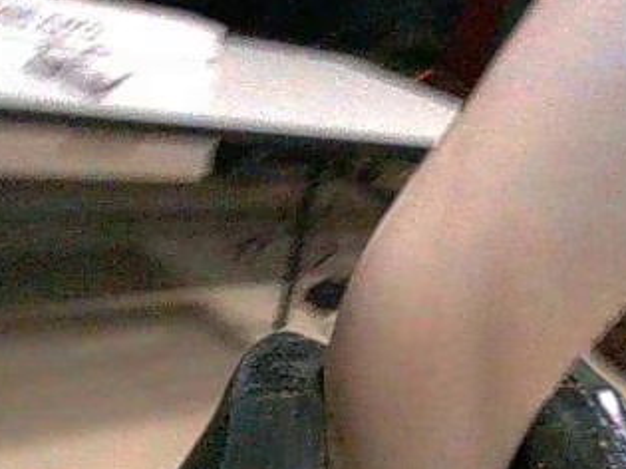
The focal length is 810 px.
How much larger is the depth of pixel (142, 110) than that of pixel (378, 295)?
A. 15.8 inches
B. 32.4 inches
C. 135.8 inches
D. 66.3 inches
Answer: B
Calculate the distance from pixel (378, 295) to pixel (533, 96).
Answer: 0.8 inches
Quick one: depth of pixel (533, 96)?
A. 4.0 inches
B. 2.6 inches
C. 1.7 inches
D. 6.1 inches
Answer: B
